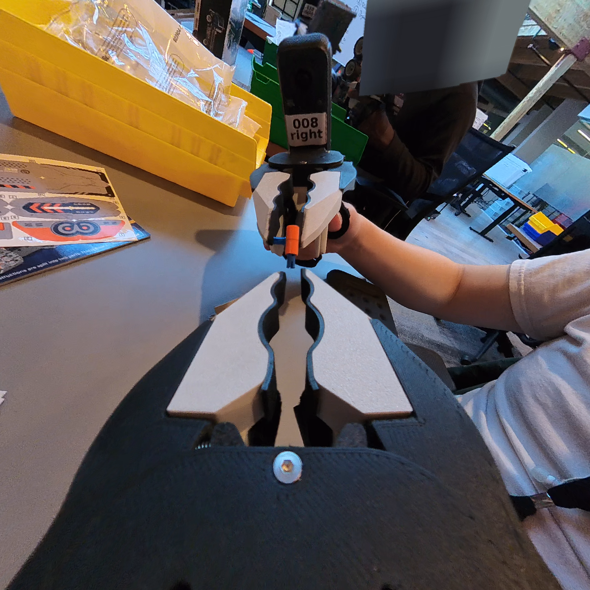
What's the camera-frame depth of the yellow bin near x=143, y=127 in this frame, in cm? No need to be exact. ~29 cm.
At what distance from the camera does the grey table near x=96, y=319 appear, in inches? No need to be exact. ~8 in.
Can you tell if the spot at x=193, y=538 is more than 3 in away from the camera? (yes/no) No.
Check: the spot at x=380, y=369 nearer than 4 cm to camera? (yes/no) No.
